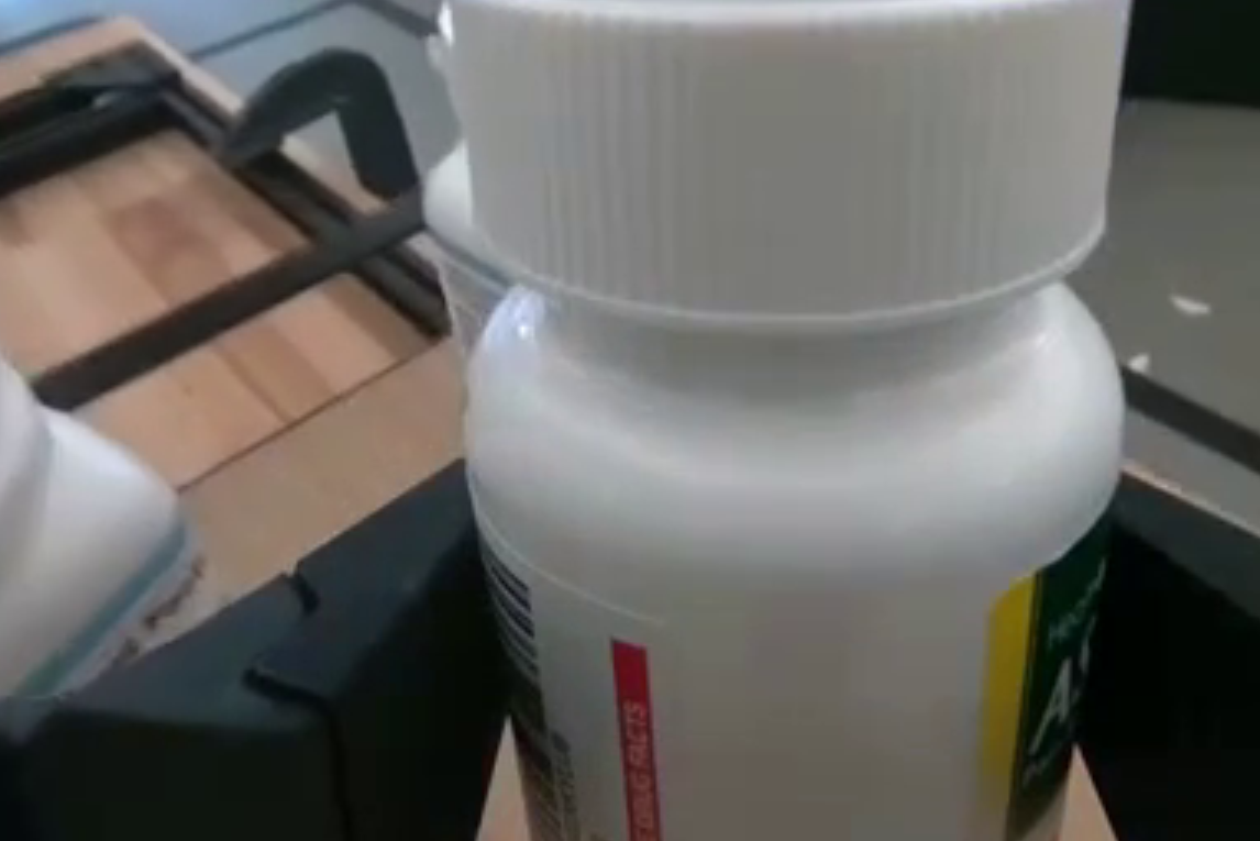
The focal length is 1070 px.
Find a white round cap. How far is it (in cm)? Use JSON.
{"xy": [783, 90], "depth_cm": 5.9}
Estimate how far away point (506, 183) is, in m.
0.070
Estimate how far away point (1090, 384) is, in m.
0.076
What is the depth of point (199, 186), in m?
0.556
